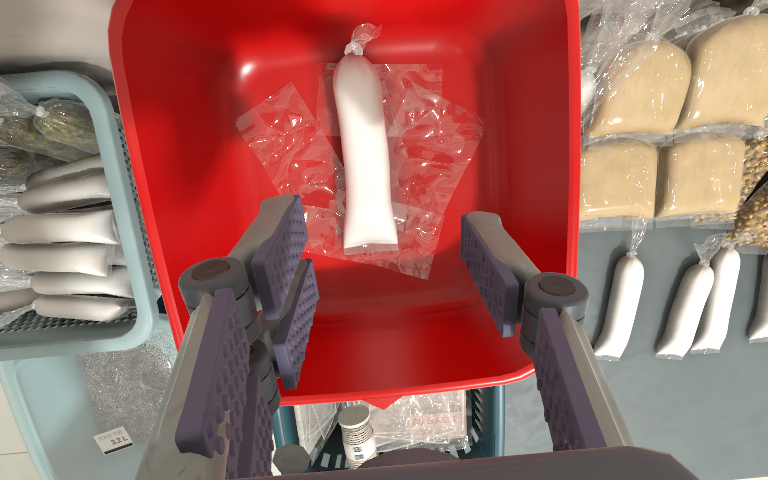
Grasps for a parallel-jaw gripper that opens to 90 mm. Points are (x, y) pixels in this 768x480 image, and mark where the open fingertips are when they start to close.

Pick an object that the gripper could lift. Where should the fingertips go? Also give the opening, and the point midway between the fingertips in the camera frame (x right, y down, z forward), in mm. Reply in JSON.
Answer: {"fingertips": [[325, 158], [407, 155]], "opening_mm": 49, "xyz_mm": [-10, -49, 231]}

